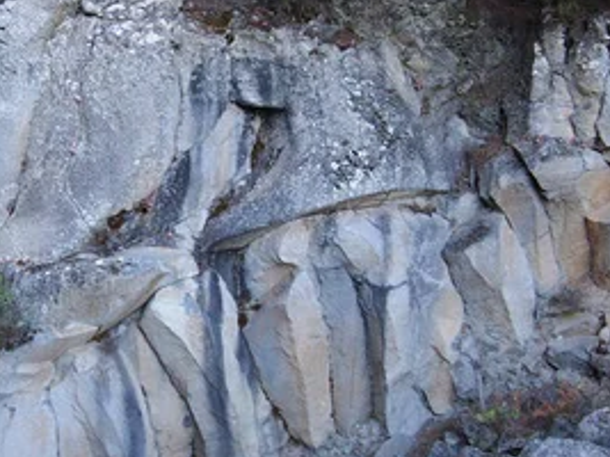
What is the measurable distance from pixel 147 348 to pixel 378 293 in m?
2.85

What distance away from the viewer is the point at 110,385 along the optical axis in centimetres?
1103

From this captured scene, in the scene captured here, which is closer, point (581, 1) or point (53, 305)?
point (53, 305)

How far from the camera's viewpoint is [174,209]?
459 inches

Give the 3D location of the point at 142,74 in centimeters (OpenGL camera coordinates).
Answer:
(-204, 194, -1196)

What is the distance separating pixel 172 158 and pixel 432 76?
12.6 ft

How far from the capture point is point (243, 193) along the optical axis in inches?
470

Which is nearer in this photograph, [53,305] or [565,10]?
[53,305]

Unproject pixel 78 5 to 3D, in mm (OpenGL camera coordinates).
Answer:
(-2979, 2946, -12454)

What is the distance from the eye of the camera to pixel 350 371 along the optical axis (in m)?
11.9

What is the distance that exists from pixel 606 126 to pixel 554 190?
1.07m

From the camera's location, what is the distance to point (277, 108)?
484 inches

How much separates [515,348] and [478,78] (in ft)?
12.0

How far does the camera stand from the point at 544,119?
12972mm

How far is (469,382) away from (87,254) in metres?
5.01

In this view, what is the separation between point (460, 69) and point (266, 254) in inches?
158

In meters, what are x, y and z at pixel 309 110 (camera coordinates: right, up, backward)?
(0.04, 1.48, -12.21)

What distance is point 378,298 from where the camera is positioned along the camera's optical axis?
11.8m

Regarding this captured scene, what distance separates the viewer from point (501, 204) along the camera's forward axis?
12796mm

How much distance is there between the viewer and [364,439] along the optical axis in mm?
11849
